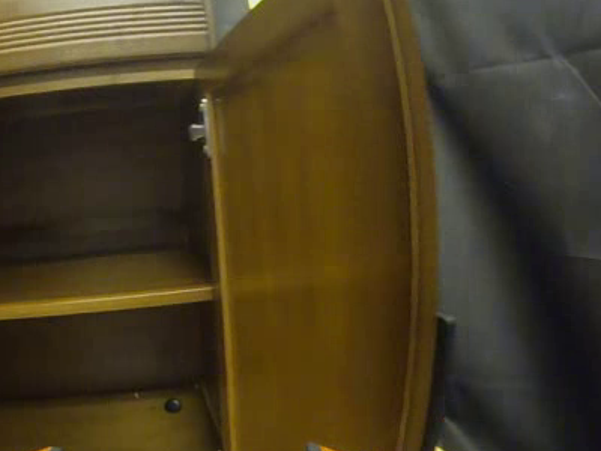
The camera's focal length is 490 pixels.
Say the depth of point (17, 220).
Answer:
0.653m.
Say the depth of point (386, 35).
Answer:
0.153m.
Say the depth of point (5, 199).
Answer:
0.643m.
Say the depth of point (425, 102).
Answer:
0.156m.
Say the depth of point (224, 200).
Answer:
0.392m.
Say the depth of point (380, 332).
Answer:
0.181m.
